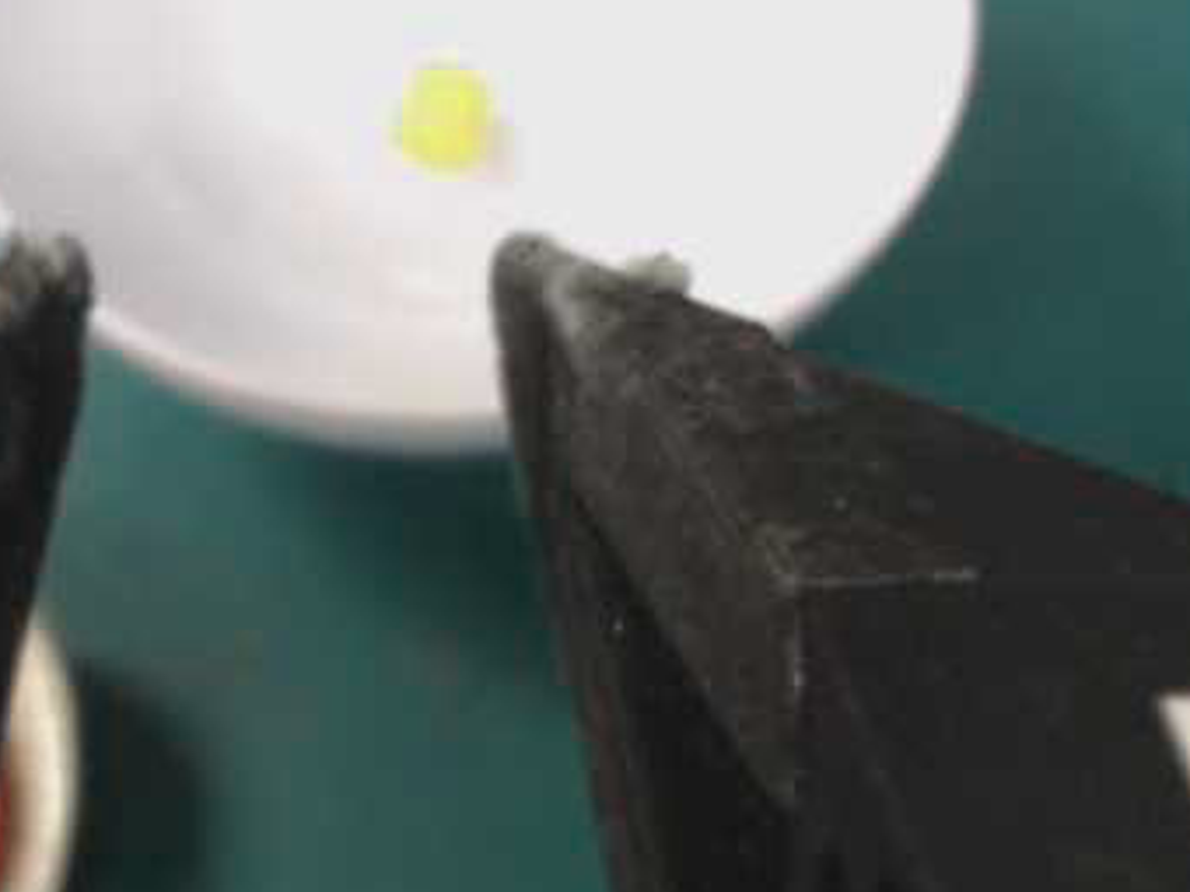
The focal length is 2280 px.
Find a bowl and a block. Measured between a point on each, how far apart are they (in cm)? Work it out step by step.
Bowl: pixel (453, 12), depth: about 40.0 cm
Block: pixel (442, 117), depth: about 37.6 cm
Offset across the image: about 2.0 cm
Depth offset = 40.0 - 37.6 = 2.4 cm
Straight-line distance = sqrt(offset across the image^2 + depth offset^2) = sqrt(2.0^2 + 2.4^2) = 3.1 cm
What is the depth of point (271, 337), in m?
0.35
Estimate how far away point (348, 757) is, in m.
0.34
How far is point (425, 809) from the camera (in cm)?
33.0
